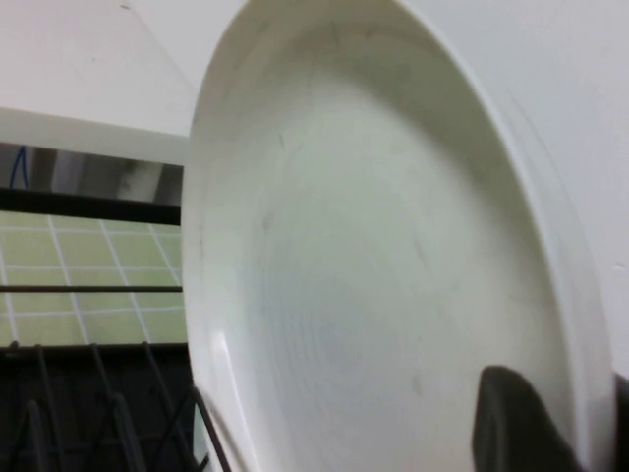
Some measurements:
**Question:** At what distance from the camera does the spot at (x=129, y=105) appear? A rough figure will do.
**Answer:** 62 cm

**Question:** Guess how far the spot at (x=138, y=34) is from the lens. A rough figure will do.
**Answer:** 83 cm

**Question:** Give me the range from the camera to the spot at (x=162, y=108). A rough figure will do.
**Answer:** 64 cm

**Question:** Can you tell me whether the spot at (x=27, y=297) or the spot at (x=148, y=42) is closer to the camera?
**Answer:** the spot at (x=27, y=297)

**Question:** which one closer to camera, the spot at (x=107, y=59) or the spot at (x=18, y=270)?
**Answer:** the spot at (x=18, y=270)

**Question:** what's the real distance the spot at (x=148, y=42) to the spot at (x=107, y=59)
A rough figure will do.
**Answer:** 12 cm

